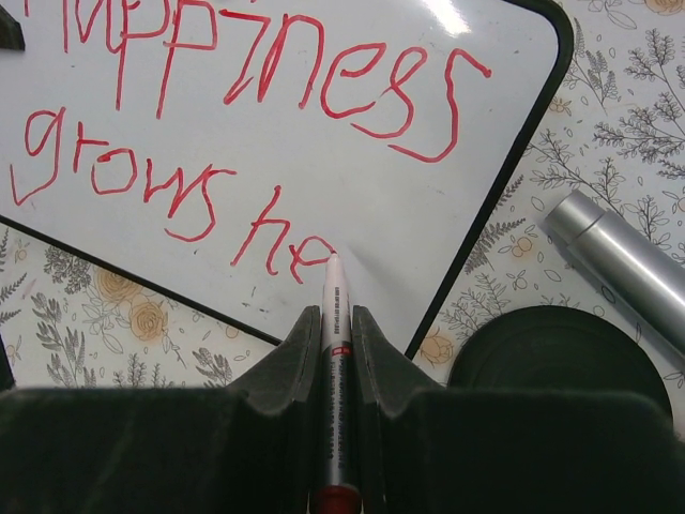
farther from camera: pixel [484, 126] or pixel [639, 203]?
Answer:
Looks like pixel [639, 203].
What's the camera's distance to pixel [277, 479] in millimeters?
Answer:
It's 43 mm away.
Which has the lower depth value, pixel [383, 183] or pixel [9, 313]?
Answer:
Should be pixel [383, 183].
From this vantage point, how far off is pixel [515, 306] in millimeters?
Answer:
About 252 mm from the camera.
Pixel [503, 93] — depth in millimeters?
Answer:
180 mm from the camera.
